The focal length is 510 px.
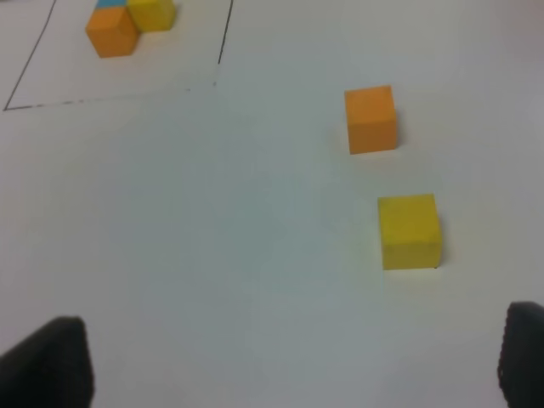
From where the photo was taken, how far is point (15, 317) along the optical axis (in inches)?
16.67

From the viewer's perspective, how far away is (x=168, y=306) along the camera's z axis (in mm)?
402

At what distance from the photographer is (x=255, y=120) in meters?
0.511

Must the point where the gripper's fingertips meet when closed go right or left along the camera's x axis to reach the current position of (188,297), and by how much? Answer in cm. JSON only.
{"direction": "left", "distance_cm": 6.9}

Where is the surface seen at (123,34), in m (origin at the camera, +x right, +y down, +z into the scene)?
(-0.169, -0.200, 0.597)

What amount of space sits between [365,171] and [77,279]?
26.2cm

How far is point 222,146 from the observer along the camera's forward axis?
1.630 ft

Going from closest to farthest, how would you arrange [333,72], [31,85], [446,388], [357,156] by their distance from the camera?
[446,388] → [357,156] → [333,72] → [31,85]

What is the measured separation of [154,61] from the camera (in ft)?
1.969

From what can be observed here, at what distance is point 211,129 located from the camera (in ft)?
1.687

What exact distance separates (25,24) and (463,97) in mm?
582

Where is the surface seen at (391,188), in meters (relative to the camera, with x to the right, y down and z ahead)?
(0.102, -0.016, 0.430)

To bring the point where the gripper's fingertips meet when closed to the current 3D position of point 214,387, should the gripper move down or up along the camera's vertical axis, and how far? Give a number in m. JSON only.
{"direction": "down", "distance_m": 0.094}

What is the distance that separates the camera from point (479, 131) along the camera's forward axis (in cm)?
44.8

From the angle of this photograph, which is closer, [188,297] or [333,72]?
[188,297]

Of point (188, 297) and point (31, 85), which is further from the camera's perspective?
point (31, 85)

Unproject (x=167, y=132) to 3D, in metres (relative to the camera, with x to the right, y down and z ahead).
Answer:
(-0.105, -0.077, 0.524)

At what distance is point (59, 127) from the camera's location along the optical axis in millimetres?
561

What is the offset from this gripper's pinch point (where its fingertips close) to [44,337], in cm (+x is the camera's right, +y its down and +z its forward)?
(-5.1, -0.4, -1.4)

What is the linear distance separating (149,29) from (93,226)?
0.934 feet

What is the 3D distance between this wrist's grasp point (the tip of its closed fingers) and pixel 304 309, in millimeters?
264

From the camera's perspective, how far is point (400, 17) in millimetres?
563

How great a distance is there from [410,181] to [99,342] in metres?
0.281

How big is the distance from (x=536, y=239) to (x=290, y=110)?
249 mm

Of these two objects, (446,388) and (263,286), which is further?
(263,286)

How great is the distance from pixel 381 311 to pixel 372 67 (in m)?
0.268

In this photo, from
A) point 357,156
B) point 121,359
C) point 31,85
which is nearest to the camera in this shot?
point 121,359
